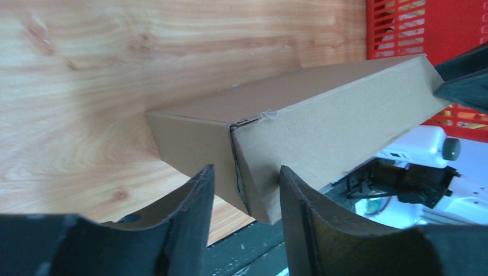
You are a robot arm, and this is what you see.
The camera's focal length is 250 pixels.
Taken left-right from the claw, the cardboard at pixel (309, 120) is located 4.3 cm to the right.
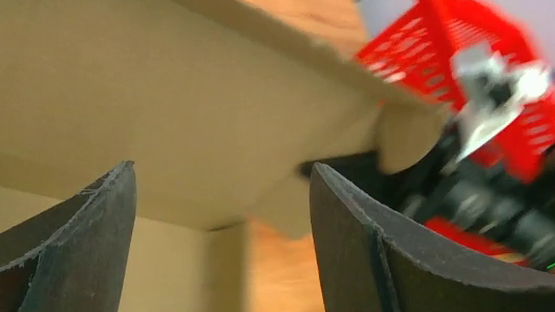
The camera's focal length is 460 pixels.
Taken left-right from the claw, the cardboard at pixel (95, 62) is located 8.0 cm to the left.
